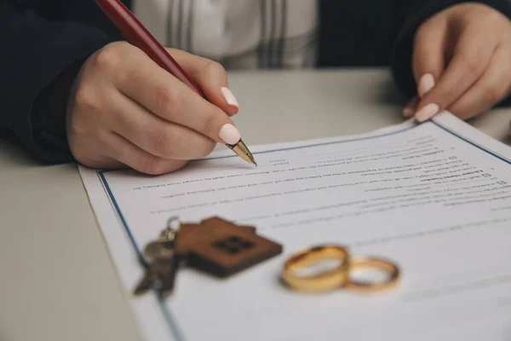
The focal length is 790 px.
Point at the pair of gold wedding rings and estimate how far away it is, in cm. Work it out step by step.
Location: (337, 272)
Endpoints: (283, 268), (399, 274)
Span in the image = sqrt((399 - 283)^2 + (274 - 268)^2) = 116 px
Actual span ≈ 3.7 cm
Distance from the camera = focal length * actual span / span in the image = 790 * 3.7 / 116 = 25.2 cm
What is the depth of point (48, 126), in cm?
36.3
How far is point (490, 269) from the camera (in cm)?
26.1
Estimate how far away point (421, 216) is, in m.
0.292
